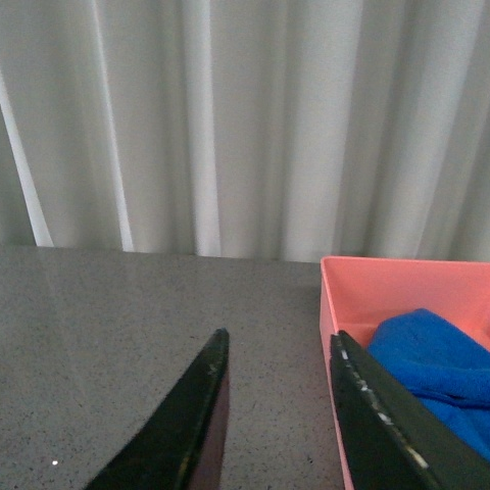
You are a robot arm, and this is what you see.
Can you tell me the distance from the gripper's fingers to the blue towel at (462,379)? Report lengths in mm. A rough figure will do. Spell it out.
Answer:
three hundred sixty-two millimetres
